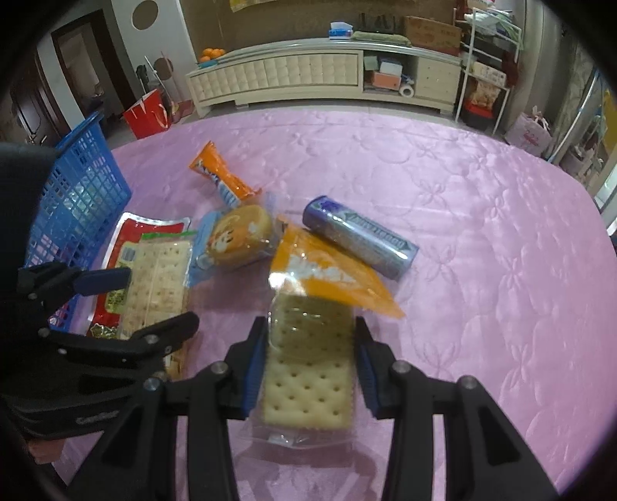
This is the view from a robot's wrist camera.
is point 273,377 further away than 5.3 centimetres from cam
Answer: Yes
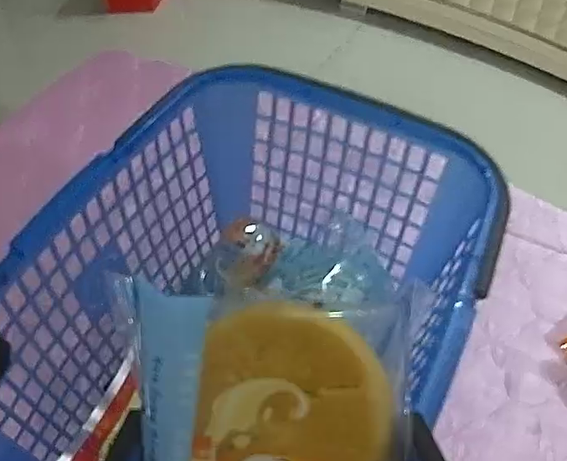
is point 148,49 further away than 200 centimetres from cam
Answer: No
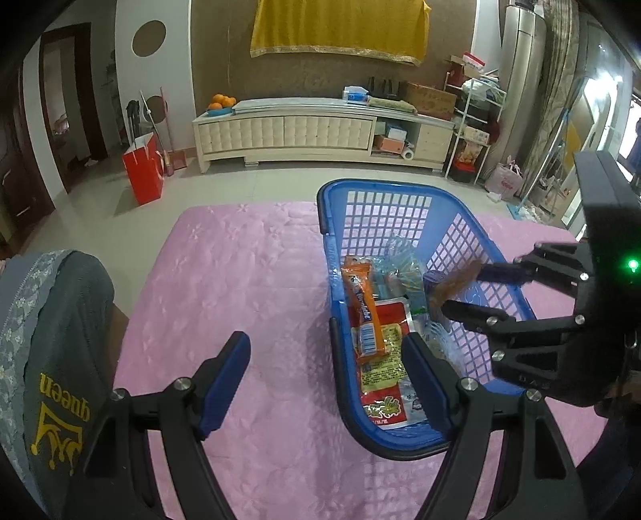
is point 295,465 further away than 9 centimetres from cam
Answer: Yes
